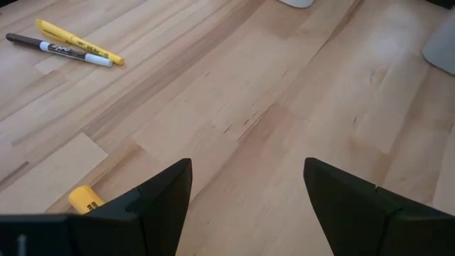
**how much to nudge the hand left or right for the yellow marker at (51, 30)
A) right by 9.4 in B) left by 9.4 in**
B

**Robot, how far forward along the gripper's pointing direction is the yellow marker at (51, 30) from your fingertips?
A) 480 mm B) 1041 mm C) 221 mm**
C

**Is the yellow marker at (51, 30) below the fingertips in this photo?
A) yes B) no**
B

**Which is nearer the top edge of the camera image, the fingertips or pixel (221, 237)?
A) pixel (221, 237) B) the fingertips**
B

